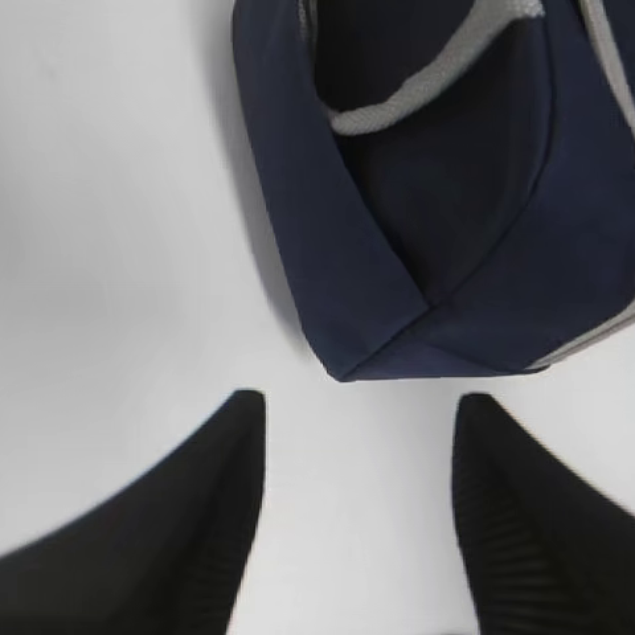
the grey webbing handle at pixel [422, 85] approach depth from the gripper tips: 12.6 cm.
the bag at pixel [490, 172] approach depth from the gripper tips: 9.7 cm.
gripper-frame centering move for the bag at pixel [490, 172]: 3.8 cm to the right / 3.7 cm up.
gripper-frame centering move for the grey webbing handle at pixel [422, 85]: 1.9 cm to the right / 6.0 cm up.
